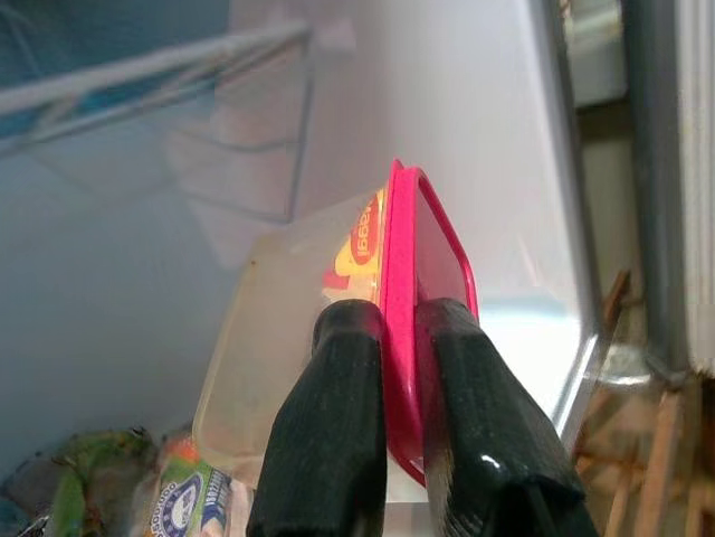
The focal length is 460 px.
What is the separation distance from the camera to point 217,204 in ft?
1.008

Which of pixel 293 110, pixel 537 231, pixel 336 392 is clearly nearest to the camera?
pixel 336 392

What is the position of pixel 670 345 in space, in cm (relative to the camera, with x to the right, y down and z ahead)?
(15.2, 3.9, 22.2)

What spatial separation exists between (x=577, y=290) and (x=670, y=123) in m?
0.089

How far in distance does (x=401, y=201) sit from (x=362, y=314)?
47 mm

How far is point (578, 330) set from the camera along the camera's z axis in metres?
0.240

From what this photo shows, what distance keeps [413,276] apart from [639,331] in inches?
7.24

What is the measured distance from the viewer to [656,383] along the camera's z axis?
0.794 feet

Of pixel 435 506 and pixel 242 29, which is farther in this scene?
pixel 242 29

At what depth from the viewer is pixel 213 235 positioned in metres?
0.306

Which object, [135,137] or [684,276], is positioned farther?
[135,137]

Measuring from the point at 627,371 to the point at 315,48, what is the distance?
0.241 meters

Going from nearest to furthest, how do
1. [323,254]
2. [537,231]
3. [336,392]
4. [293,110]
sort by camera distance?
[336,392] < [323,254] < [537,231] < [293,110]

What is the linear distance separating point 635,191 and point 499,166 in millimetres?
59

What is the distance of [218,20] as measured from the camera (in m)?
0.268

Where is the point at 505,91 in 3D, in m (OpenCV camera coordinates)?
(0.063, -0.077, 0.198)

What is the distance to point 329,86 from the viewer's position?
9.89 inches

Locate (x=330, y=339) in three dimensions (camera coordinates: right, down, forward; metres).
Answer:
(-0.005, 0.012, 0.077)

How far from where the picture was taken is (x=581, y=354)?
23.9 centimetres

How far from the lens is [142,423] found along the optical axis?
0.269 meters

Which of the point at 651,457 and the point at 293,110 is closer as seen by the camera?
the point at 651,457

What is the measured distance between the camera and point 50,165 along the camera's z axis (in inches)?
9.69

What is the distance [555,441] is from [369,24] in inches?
8.36
